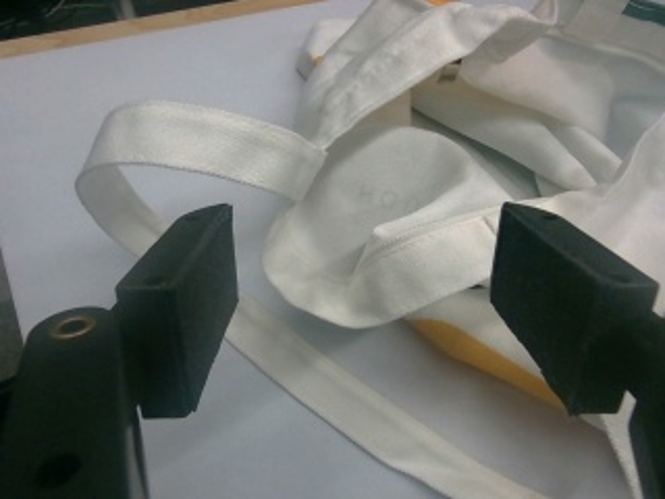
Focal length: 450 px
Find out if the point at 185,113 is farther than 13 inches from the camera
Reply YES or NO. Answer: NO.
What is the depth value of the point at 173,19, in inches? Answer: 17.0 inches.
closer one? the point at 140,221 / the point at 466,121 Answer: The point at 140,221.
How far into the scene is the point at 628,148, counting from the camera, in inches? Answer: 12.0 inches.
